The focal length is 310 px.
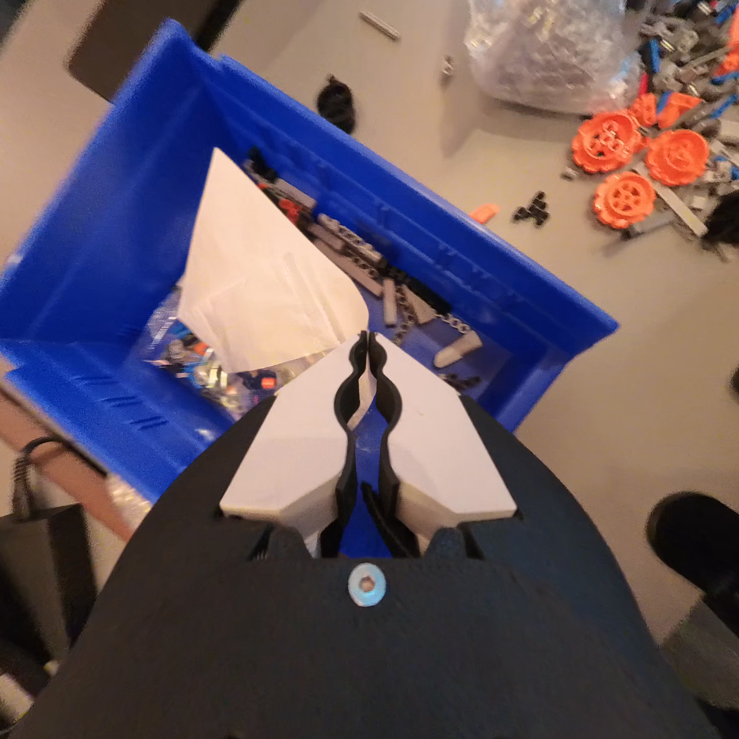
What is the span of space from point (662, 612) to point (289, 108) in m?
0.424

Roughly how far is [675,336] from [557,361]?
0.123 metres

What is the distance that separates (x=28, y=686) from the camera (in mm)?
213

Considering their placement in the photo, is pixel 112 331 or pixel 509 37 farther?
pixel 112 331

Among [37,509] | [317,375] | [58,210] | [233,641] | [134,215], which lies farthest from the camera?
[37,509]

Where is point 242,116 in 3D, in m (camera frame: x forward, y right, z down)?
(0.198, -0.081, -0.161)

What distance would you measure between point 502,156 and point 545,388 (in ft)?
0.619

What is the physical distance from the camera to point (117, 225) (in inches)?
7.91

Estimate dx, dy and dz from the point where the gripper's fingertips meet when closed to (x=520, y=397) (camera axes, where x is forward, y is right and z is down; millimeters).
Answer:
(45, 96, 33)

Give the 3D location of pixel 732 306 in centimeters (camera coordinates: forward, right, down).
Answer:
(23.1, 27.1, -4.7)

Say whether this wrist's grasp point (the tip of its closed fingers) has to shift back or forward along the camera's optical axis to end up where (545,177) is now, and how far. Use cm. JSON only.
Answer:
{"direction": "forward", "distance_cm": 9.2}

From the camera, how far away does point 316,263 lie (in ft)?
0.495

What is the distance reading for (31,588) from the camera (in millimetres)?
219

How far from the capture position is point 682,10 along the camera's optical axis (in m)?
0.230

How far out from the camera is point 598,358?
0.788 feet

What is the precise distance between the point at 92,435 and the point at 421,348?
21.7cm

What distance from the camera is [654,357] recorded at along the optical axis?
0.776 ft

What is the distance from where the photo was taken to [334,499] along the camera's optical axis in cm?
7.0

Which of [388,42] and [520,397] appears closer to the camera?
[520,397]

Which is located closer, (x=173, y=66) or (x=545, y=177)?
(x=173, y=66)

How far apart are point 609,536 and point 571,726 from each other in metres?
0.274

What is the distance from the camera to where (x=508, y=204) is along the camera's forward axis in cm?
24.7

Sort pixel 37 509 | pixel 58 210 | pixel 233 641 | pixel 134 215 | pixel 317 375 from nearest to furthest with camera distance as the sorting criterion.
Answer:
pixel 233 641 → pixel 317 375 → pixel 58 210 → pixel 134 215 → pixel 37 509

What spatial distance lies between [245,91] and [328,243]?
9.8cm

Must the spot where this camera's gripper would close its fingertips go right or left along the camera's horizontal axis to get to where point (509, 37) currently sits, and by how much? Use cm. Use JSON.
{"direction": "right", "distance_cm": 8.7}

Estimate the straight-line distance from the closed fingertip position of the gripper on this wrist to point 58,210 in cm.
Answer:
19.0

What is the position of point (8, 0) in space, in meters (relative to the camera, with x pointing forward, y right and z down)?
(1.096, -1.277, -1.306)
